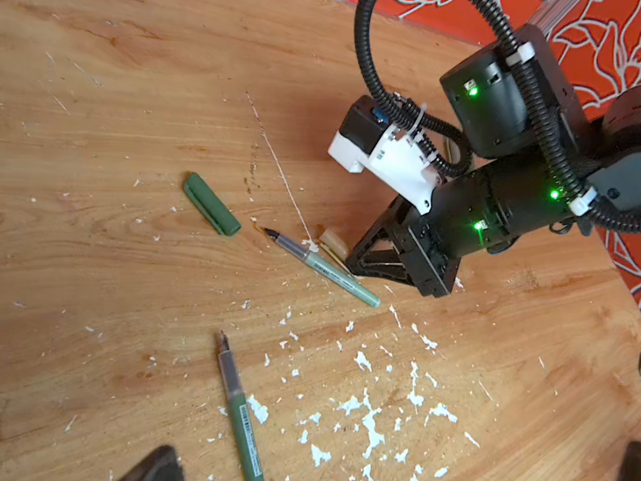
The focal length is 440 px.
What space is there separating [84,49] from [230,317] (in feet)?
0.817

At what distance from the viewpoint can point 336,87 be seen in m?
0.528

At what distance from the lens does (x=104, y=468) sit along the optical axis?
0.919ft

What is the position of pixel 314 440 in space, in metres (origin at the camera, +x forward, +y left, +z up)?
(0.335, 0.001, -0.138)

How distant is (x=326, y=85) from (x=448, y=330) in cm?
30.1

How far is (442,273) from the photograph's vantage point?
0.333 meters

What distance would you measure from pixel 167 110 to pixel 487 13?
11.32 inches

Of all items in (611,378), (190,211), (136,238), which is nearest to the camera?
(136,238)

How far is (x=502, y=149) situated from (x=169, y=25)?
355mm

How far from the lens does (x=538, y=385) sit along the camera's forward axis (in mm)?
456

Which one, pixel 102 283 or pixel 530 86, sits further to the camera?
pixel 102 283

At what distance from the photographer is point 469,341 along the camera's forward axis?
0.443 meters

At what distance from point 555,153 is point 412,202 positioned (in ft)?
0.373

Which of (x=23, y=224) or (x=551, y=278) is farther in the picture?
(x=551, y=278)

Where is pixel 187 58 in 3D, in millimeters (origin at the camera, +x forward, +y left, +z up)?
(446, 125, 167)

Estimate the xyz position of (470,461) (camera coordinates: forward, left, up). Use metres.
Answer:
(0.380, -0.136, -0.183)

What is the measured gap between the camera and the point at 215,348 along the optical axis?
335 mm

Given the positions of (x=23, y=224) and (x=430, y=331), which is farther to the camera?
(x=430, y=331)

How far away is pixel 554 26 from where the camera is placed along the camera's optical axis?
783 mm

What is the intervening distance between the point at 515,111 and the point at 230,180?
251 mm

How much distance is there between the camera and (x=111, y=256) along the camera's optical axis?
0.334 metres

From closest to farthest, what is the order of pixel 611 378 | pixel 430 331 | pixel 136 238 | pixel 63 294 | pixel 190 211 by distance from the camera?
1. pixel 63 294
2. pixel 136 238
3. pixel 190 211
4. pixel 430 331
5. pixel 611 378

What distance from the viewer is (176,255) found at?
35.3 centimetres
